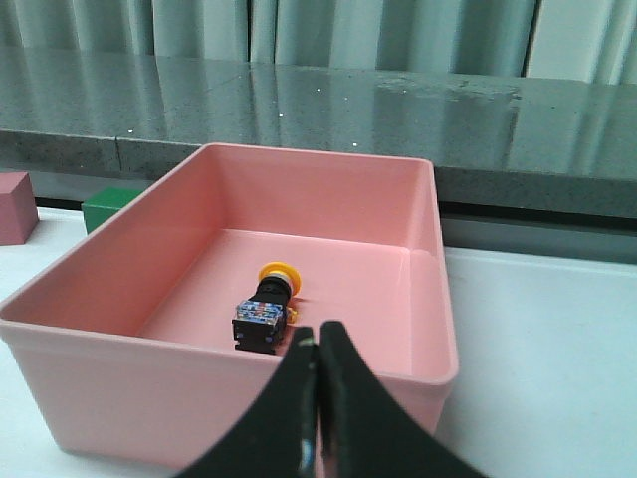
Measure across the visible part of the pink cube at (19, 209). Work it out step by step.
True size ~ 7.8 cm
Opposite edges: (19, 172), (19, 243)
Size in pixels = 243 - 172 = 71 px
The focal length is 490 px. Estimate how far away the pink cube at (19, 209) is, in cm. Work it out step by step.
Distance from the camera = focal length * true size / size in pixels = 490 * 7.8 / 71 = 53.8 cm
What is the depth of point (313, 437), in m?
0.071
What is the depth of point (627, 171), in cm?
50.4
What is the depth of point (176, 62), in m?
1.057
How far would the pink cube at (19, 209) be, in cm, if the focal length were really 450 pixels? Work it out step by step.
Distance from the camera = focal length * true size / size in pixels = 450 * 7.8 / 71 = 49.4 cm
